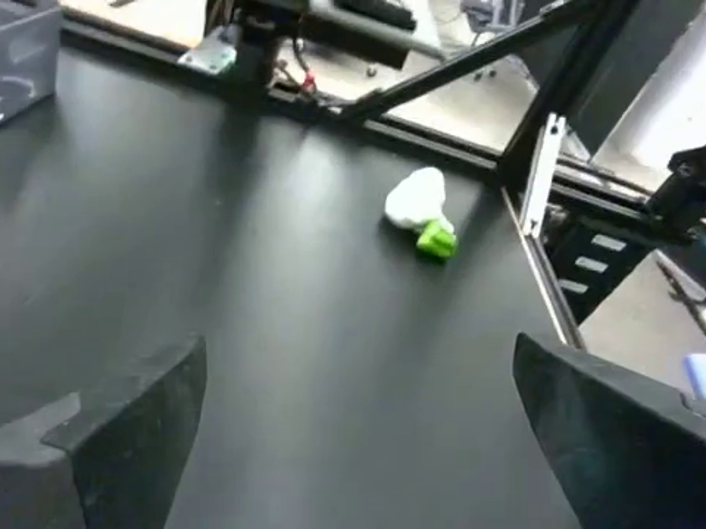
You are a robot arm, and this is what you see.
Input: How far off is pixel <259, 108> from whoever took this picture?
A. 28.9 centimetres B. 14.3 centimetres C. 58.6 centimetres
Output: C
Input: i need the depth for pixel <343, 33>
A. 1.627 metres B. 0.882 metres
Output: B
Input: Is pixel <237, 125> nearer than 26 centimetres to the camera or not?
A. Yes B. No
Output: B
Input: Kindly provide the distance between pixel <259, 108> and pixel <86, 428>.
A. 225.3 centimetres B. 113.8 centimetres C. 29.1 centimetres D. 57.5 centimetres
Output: D
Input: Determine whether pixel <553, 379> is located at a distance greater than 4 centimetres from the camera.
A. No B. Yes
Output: B
